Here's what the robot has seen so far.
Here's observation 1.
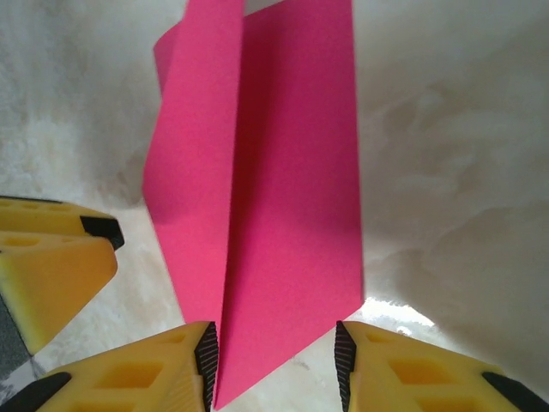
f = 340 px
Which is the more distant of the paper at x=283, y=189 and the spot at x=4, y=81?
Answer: The spot at x=4, y=81.
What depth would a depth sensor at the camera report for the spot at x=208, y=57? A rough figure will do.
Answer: 129 millimetres.
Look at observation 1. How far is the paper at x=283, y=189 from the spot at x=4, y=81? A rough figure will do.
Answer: 344 millimetres.
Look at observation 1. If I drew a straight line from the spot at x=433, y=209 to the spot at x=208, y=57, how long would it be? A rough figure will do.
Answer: 98 millimetres.
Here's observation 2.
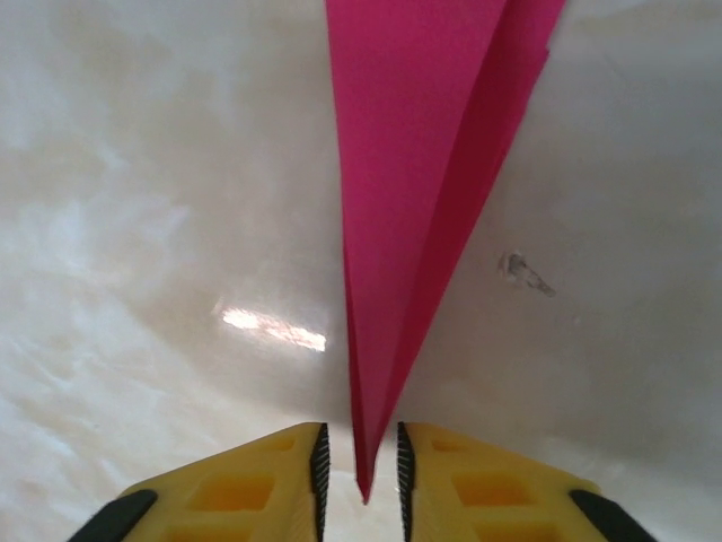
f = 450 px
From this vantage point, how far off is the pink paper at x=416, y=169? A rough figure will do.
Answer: 83 millimetres.
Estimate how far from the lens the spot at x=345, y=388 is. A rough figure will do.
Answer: 105 millimetres.
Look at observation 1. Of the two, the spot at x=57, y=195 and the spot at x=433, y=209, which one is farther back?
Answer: The spot at x=57, y=195.
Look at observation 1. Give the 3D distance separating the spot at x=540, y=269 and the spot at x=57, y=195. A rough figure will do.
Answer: 329 millimetres.
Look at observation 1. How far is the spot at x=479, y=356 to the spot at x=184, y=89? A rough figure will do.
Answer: 141 millimetres.
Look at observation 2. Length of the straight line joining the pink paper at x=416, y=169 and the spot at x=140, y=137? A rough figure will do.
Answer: 65 millimetres.
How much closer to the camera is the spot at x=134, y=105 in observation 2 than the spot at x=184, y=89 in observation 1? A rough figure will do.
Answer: 44 millimetres.
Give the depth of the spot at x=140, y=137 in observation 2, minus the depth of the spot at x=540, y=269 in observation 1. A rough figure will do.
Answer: 25 millimetres.
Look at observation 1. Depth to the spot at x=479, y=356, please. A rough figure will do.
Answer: 90 millimetres.
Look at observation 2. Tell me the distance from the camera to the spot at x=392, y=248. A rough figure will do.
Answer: 87 millimetres.
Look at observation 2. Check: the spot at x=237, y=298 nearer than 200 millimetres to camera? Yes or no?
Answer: Yes.
